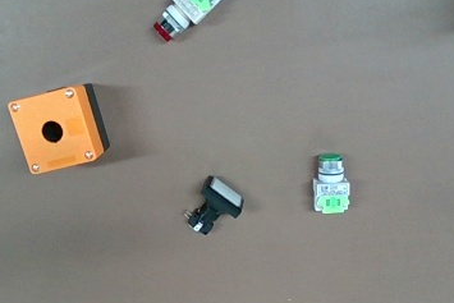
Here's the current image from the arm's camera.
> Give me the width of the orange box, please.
3.5 in
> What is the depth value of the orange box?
19.6 in
